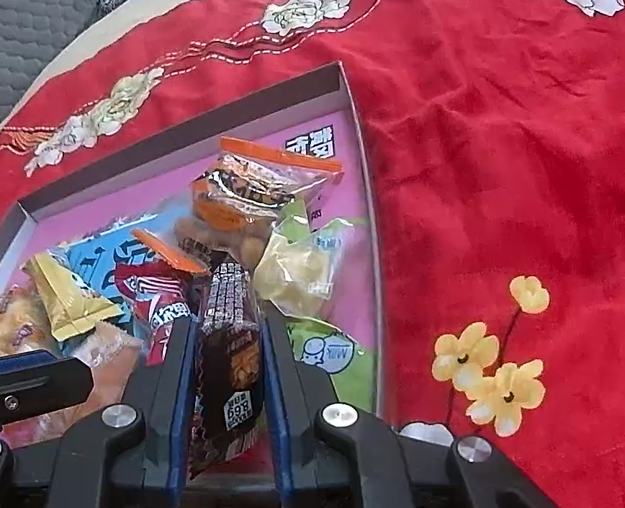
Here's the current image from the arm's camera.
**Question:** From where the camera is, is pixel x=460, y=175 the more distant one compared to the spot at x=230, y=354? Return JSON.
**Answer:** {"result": true}

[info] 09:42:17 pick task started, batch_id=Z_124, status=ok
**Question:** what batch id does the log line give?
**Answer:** Z_124

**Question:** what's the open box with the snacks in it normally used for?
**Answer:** holding and storing things

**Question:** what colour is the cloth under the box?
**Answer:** the cloth is mostly red.

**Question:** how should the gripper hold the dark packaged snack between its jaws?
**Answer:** hold it gently but firmly by the sides so the wrapper doesn't burst and the food inside isn't crushed.

